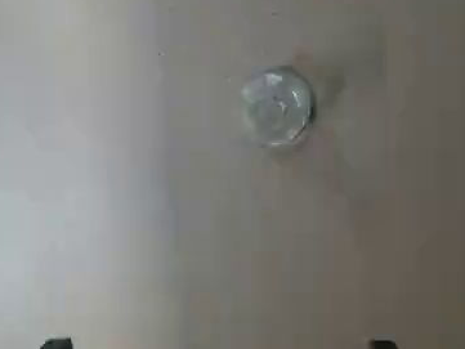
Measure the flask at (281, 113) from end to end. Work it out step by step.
Actual size ≈ 9.5 cm
Endpoints: (270, 69), (289, 146)
Apparent size = sqrt((289 - 270)^2 + (146 - 69)^2) = 79 px
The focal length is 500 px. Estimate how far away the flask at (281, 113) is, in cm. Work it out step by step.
Depth = focal length * actual size / apparent size = 500 * 9.5 / 79 = 60.1 cm
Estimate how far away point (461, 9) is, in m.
0.565
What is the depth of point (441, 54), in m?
0.574
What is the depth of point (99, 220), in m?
0.635
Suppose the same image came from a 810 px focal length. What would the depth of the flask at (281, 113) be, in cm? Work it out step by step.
Depth = focal length * actual size / apparent size = 810 * 9.5 / 79 = 97.4 cm
